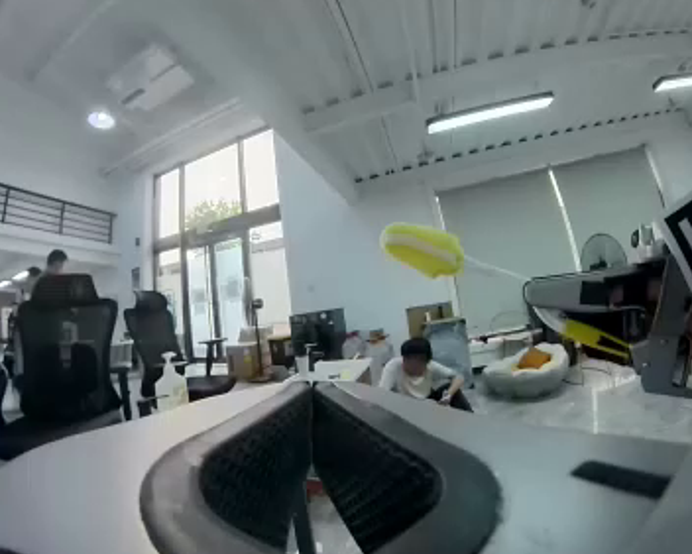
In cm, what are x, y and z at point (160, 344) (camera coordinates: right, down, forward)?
(-130.9, 52.3, 186.3)

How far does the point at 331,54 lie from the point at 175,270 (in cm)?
535.6

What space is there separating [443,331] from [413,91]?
8.384ft

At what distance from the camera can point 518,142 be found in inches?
142.88

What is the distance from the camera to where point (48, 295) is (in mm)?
1040

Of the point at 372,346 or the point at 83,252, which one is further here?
the point at 83,252

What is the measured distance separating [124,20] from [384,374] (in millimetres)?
5871

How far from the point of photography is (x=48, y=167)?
396.2 cm

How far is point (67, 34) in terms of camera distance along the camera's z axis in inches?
96.57

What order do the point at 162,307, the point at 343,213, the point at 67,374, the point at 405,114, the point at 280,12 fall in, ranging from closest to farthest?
the point at 67,374 → the point at 280,12 → the point at 162,307 → the point at 405,114 → the point at 343,213

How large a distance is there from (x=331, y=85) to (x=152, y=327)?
2324 mm

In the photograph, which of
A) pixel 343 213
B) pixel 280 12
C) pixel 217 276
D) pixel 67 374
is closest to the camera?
pixel 67 374

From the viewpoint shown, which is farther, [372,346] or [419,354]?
[372,346]

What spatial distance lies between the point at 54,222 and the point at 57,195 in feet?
1.953

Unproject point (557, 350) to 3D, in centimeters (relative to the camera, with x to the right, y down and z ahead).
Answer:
(210.9, 77.9, 267.2)

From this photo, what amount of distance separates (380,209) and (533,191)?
2236mm

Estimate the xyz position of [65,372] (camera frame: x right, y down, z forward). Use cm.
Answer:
(-129.3, 50.5, 102.3)

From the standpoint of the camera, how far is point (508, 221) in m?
3.860

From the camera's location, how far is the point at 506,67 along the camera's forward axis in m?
1.912

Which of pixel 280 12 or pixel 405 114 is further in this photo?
pixel 405 114

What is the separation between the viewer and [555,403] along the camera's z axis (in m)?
2.295

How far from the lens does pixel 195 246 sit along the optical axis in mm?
5453

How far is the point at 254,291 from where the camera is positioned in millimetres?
5032
